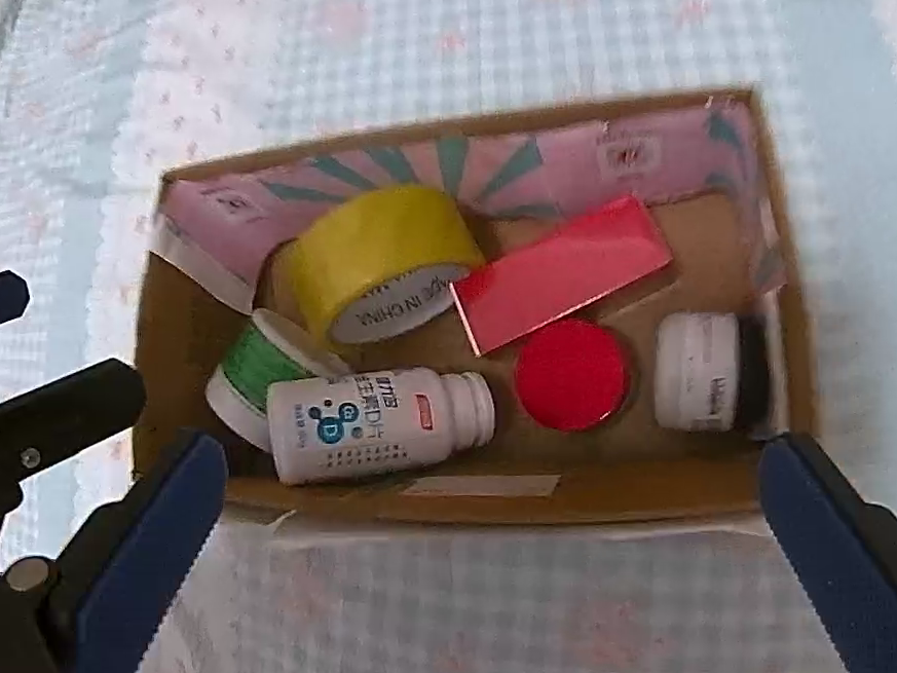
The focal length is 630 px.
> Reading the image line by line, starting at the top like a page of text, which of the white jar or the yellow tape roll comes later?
the white jar
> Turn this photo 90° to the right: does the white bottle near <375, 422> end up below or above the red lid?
above
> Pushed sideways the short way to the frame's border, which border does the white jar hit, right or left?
right
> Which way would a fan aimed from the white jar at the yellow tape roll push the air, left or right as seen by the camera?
left
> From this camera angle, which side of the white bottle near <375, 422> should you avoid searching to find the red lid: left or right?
left
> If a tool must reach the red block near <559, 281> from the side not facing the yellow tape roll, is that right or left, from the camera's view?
right
